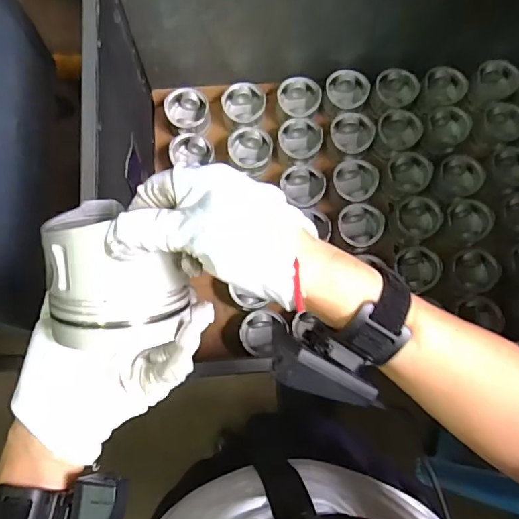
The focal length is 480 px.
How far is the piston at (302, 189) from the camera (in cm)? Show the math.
Opposite edges: (279, 186), (326, 186)
True size ≈ 11.1 cm
Size in the image = 326 - 279 = 47 px
Depth = focal length · true size / size in the image = 480 · 11.1 / 47 = 113.4 cm
